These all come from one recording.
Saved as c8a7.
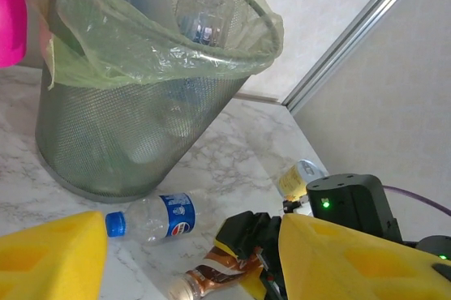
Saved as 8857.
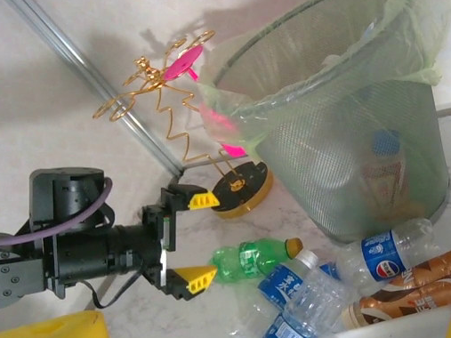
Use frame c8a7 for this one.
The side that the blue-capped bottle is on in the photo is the left.
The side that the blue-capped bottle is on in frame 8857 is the right.
